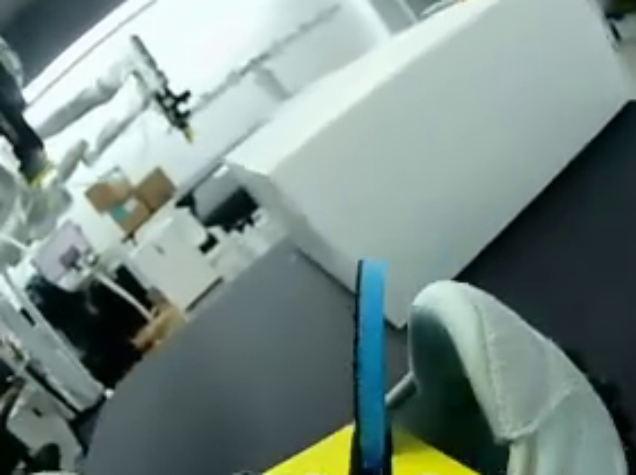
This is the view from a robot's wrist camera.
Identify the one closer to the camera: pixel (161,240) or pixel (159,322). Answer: pixel (159,322)
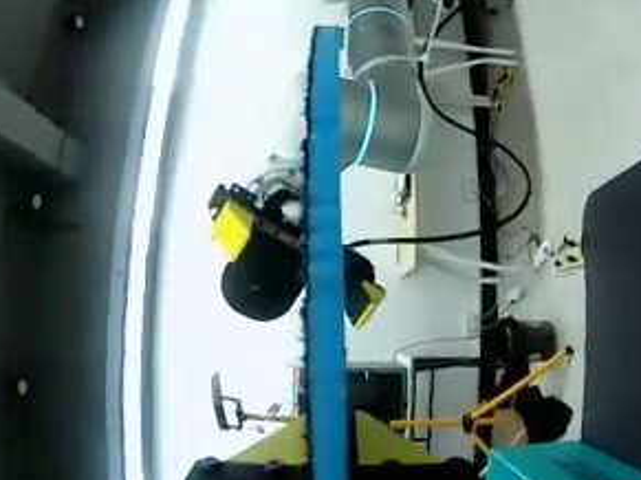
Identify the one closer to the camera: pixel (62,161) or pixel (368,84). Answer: pixel (368,84)
